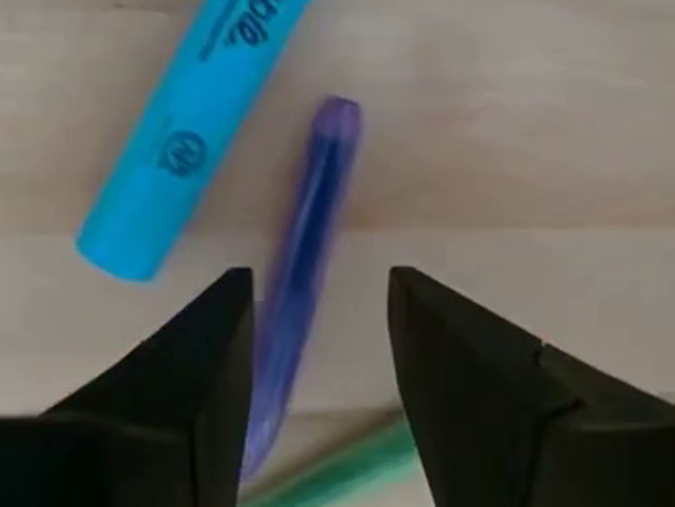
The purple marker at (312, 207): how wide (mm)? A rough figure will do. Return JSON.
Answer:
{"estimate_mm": 11}
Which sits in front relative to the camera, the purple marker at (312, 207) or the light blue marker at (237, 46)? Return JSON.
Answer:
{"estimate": "light blue marker"}
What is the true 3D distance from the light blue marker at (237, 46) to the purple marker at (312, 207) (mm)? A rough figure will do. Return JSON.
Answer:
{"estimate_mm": 40}
